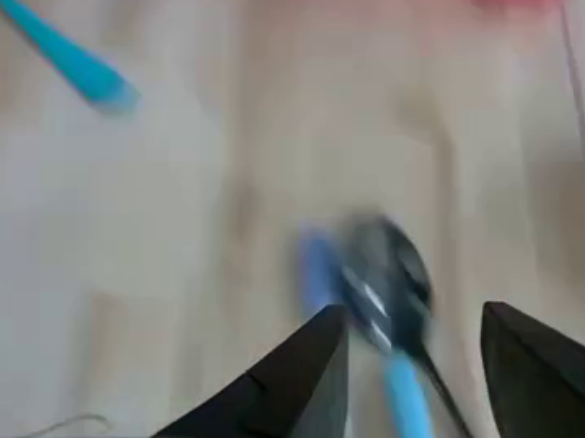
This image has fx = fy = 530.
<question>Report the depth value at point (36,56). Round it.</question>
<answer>29 cm or so.</answer>
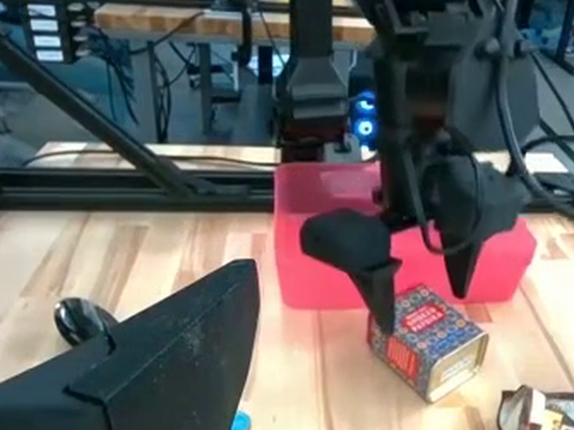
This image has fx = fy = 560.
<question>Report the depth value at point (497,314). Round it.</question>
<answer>52 cm or so.</answer>
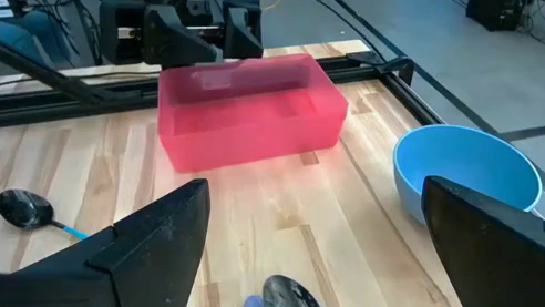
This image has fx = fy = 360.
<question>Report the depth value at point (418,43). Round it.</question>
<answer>283 cm or so.</answer>
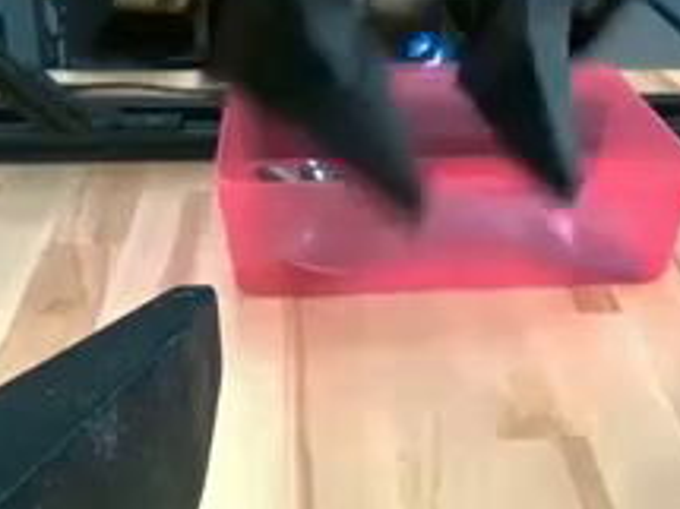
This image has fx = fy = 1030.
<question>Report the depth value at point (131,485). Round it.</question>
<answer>9 cm or so.</answer>
